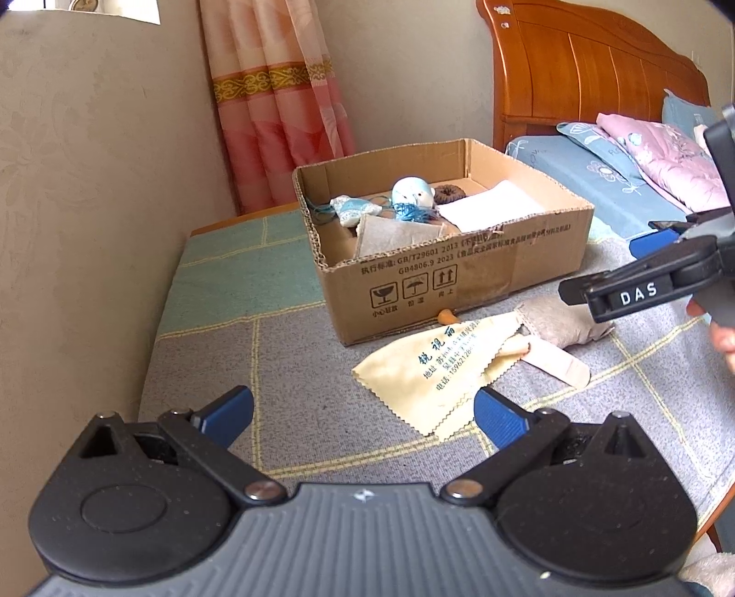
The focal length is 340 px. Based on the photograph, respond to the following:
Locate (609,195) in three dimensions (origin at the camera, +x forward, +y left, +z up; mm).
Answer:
(677, -631, 287)

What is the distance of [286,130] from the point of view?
0.725 m

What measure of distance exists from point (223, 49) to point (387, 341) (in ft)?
2.518

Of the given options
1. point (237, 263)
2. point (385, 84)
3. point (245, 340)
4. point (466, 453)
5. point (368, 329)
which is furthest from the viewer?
point (385, 84)

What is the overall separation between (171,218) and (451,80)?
1.136m

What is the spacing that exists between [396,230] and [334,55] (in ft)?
3.334

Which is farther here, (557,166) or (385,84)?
(385,84)

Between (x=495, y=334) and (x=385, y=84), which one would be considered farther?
(x=385, y=84)

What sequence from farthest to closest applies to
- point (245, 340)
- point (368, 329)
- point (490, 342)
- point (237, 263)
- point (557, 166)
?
point (557, 166), point (237, 263), point (245, 340), point (368, 329), point (490, 342)

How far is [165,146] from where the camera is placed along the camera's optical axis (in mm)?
397

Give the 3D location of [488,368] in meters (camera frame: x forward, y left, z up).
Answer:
(0.232, -0.090, -0.044)

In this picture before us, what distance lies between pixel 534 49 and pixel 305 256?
1.201 m

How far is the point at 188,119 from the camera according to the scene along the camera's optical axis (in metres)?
0.498

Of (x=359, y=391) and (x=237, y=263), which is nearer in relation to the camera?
(x=359, y=391)

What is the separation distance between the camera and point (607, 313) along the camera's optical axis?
15.2 centimetres

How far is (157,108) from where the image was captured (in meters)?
0.367

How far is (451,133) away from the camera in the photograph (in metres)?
1.187

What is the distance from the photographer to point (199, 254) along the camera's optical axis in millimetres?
402

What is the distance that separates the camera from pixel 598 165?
0.819 m

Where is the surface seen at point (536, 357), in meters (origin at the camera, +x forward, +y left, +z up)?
(0.228, -0.128, -0.036)

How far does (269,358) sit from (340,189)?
257 millimetres

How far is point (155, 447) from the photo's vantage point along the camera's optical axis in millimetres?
74

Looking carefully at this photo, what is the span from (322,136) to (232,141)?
22.4 centimetres
